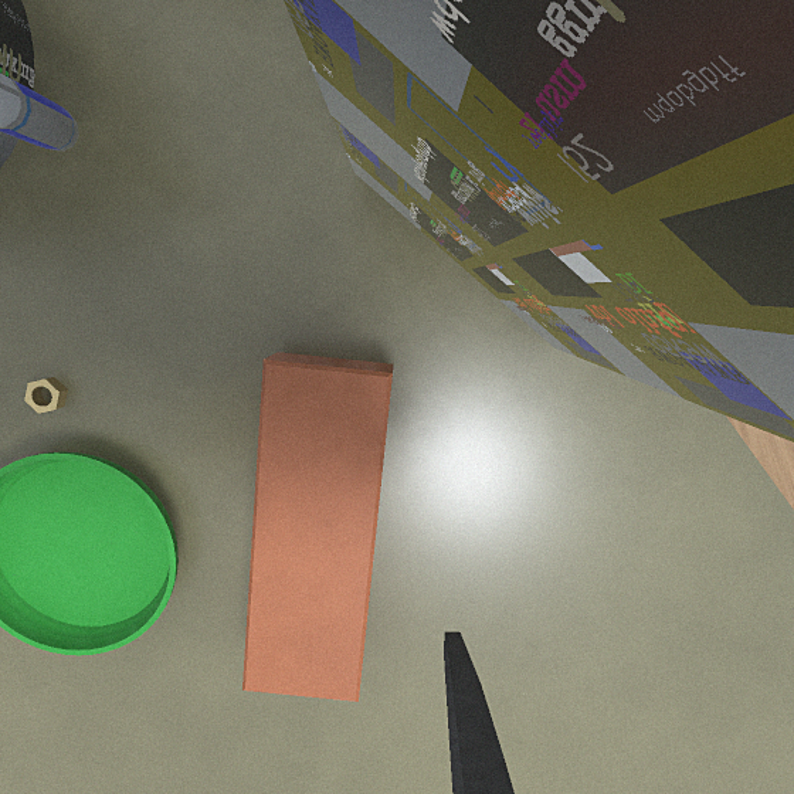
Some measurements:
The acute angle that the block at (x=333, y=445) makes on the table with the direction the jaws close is 84 deg.
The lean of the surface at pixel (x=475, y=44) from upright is 0 deg.
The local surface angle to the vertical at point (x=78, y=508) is 90 deg.
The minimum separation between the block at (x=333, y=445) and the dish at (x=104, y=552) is 2.5 cm.
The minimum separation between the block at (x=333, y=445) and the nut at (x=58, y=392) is 6.4 cm.
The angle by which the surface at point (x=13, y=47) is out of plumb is 8 deg.
